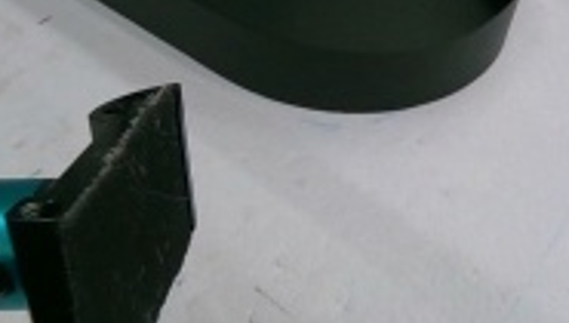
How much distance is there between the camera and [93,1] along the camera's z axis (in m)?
0.29

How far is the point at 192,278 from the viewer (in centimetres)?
20.1

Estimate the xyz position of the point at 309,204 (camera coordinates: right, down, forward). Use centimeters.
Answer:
(0.9, 1.4, 22.0)

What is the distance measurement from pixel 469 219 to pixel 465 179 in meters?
0.02

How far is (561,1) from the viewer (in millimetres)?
303

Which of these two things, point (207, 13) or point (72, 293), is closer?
point (72, 293)

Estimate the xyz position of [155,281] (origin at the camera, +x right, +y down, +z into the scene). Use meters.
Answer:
(-0.018, 0.017, 0.099)

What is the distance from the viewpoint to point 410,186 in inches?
8.89

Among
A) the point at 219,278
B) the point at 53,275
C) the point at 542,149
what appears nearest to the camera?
the point at 53,275

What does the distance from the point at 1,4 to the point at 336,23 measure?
136 millimetres

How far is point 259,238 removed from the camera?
0.691 ft

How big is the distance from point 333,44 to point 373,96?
0.04 meters

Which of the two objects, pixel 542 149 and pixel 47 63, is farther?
pixel 47 63

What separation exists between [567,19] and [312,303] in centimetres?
18.8

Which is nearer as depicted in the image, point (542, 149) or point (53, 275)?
point (53, 275)

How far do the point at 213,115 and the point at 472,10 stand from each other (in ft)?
0.42

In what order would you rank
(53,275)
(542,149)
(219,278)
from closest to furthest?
(53,275) → (219,278) → (542,149)

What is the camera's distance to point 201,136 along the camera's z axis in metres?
0.24

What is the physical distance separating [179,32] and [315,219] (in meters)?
0.09

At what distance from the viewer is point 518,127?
0.25 m

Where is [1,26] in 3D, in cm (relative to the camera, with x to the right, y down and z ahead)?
(-10.9, -5.3, 27.5)

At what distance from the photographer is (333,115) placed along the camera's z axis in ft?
0.81

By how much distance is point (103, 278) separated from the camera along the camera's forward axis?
0.08 metres
